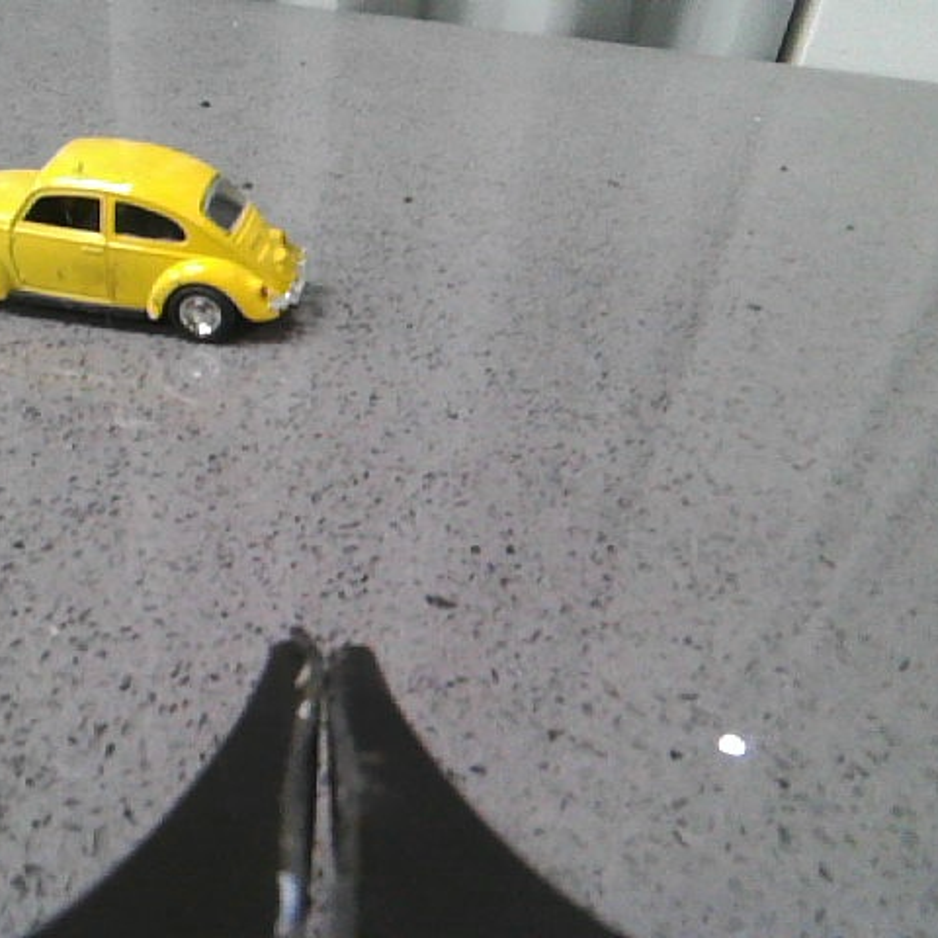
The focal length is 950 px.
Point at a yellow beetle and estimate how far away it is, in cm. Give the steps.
Location: (124, 223)
Endpoints: (96, 304), (120, 139)
Apparent span = √((120 − 96)² + (304 − 139)²) = 167 px
Real span ≈ 4.6 cm
Distance from the camera = focal length × real span / apparent span = 950 × 4.6 / 167 = 26.2 cm
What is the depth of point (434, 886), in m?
0.066
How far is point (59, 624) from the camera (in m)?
0.179
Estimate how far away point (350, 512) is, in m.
0.211
